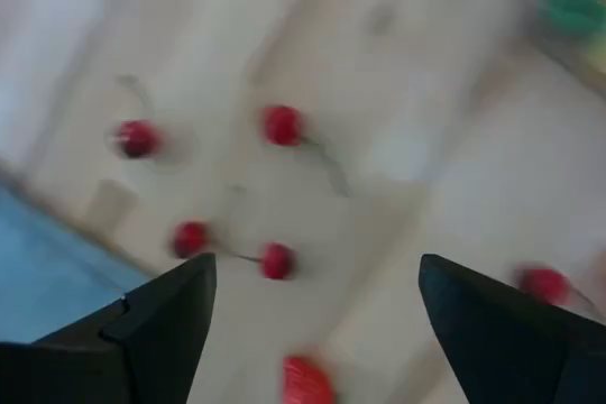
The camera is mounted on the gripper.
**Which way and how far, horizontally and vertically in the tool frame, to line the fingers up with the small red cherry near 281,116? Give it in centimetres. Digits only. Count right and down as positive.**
[-1.3, -3.4]

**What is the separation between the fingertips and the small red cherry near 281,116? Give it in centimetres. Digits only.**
10.9

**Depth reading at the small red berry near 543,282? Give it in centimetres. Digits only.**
19.2

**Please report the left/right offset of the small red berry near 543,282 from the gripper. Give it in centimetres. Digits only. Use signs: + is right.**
+12.7

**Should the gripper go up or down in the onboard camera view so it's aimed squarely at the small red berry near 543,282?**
down

